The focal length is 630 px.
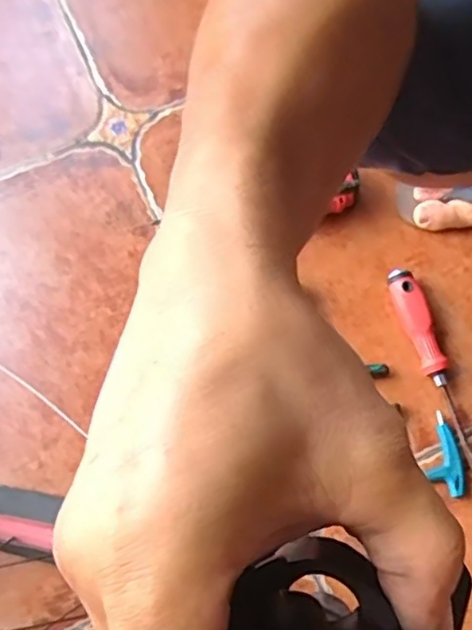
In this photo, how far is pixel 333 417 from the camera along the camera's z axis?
14.7cm

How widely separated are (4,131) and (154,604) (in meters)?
0.72

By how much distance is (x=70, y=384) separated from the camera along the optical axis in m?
0.68

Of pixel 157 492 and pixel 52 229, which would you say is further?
pixel 52 229

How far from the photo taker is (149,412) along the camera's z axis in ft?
0.47

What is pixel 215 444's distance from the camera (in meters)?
0.13

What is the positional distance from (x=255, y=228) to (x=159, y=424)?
57 mm

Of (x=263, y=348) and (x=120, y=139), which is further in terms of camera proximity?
(x=120, y=139)

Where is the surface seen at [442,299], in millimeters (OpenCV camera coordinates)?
(223, -17, 669)

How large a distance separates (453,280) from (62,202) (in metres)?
0.45

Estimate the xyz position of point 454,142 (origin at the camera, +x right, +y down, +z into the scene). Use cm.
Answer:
(13.1, -10.3, 37.0)

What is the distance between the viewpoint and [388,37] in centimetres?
25.0

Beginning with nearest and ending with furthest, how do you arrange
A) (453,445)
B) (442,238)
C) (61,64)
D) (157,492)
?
(157,492)
(453,445)
(442,238)
(61,64)

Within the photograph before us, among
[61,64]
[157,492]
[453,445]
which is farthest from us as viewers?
[61,64]

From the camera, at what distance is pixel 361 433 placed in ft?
0.49

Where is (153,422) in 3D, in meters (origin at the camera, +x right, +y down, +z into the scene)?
(-0.018, 0.024, 0.140)

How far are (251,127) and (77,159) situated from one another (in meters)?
0.59

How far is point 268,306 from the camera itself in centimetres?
15.2

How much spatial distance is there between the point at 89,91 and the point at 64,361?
32.7 centimetres

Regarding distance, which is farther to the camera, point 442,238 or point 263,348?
point 442,238

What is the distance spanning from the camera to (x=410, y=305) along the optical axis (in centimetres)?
64.3

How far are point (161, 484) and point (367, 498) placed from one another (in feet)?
0.16

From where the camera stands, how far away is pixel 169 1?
81.2cm
